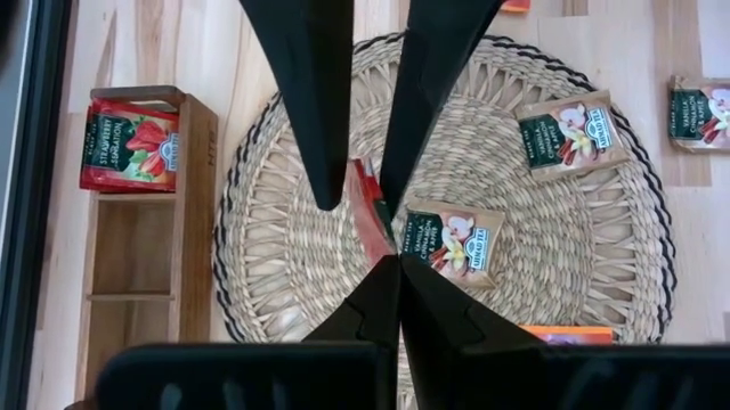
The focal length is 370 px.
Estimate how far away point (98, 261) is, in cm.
28.4
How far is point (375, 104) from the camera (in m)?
0.32
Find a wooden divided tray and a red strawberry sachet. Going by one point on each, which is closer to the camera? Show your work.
Wooden divided tray: at (153, 262), depth ≈ 31.8 cm
Red strawberry sachet: at (130, 141), depth ≈ 28.6 cm
Compare the depths: 28.6 < 31.8
Closer to the camera: red strawberry sachet
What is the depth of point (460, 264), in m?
0.30
